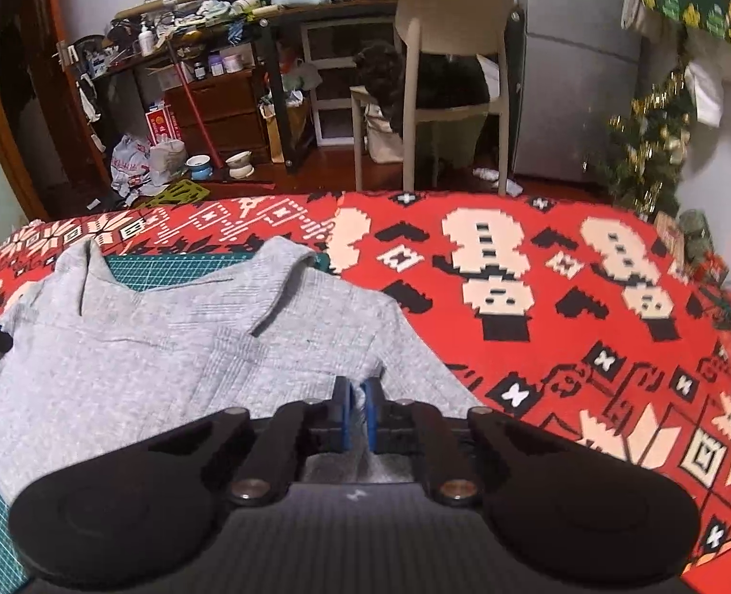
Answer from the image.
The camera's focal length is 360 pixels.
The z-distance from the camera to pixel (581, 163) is 120 cm.
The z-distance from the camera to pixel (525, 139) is 119 cm.
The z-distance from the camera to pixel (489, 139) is 132 cm.
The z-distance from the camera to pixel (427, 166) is 131 cm.
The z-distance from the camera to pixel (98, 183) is 160 cm.
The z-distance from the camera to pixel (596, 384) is 17 cm.
